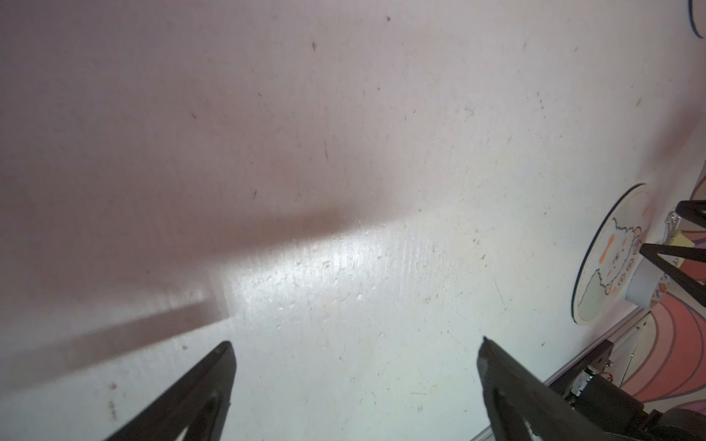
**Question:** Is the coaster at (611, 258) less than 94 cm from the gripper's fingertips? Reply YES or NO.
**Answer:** YES.

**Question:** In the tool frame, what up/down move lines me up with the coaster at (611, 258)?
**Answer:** 9.2 cm down.

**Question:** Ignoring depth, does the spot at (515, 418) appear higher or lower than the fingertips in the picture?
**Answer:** Lower.

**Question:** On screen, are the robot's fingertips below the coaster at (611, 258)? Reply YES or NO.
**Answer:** YES.

